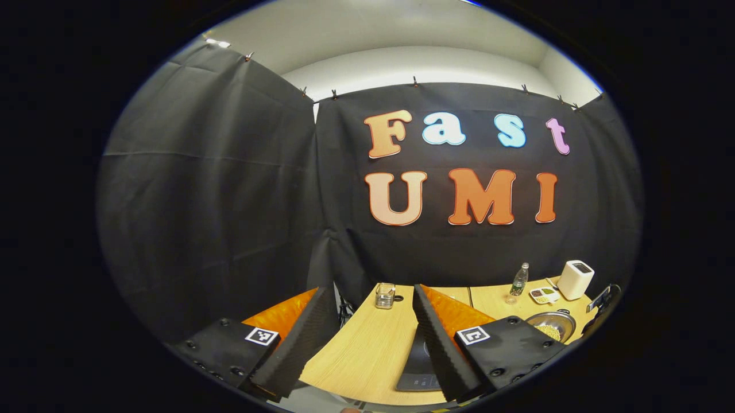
**Question:** Work out how far the spot at 522,213 is from the spot at 305,230. (Unit: inches)
**Answer:** approximately 42.2 in

**Question:** What distance separates the spot at 479,121 from the camera in inches?
**Answer:** approximately 28.4 in

**Question:** Less than 63 in from the camera: is that where the spot at 476,120 is?
**Answer:** yes

**Question:** I'd like the distance from the camera to the spot at 305,230. (Unit: inches)
**Answer:** approximately 32.8 in

